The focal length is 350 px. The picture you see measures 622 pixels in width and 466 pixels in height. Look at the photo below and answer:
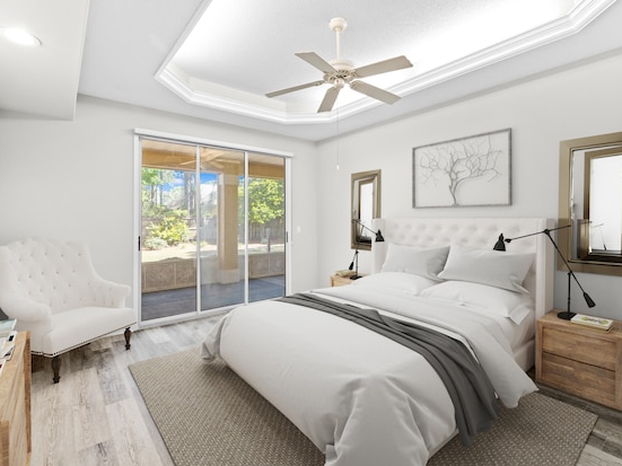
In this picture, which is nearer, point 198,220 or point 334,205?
point 198,220

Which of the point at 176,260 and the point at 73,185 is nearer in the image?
the point at 73,185

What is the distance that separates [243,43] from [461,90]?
209cm

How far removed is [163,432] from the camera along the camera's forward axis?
207 cm

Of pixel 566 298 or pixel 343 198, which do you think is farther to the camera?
pixel 343 198

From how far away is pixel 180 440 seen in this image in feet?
6.55

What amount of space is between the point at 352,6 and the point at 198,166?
2709 millimetres

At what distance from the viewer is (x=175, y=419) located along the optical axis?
221 centimetres

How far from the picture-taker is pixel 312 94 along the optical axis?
13.5 ft

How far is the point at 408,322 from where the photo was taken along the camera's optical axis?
226cm

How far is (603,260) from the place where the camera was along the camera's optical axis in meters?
2.63

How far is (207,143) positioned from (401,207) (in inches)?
100

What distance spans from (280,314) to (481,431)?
140 cm

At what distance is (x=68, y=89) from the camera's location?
2760 mm

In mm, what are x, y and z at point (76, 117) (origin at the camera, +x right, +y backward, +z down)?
(-2354, -3543, -1157)

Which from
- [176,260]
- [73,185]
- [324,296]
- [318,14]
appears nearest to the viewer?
[318,14]

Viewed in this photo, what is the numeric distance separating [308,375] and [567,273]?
2.41 metres

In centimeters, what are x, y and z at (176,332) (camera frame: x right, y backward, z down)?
(-149, -389, 111)

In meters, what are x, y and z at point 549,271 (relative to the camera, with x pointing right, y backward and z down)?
(1.96, -2.78, 0.32)

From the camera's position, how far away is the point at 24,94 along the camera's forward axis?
2.83 metres

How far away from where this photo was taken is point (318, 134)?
5.05 meters

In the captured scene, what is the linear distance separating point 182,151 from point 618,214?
4.36 m

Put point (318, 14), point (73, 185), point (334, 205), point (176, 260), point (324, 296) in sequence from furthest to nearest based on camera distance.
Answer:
point (334, 205) > point (176, 260) > point (73, 185) > point (324, 296) > point (318, 14)
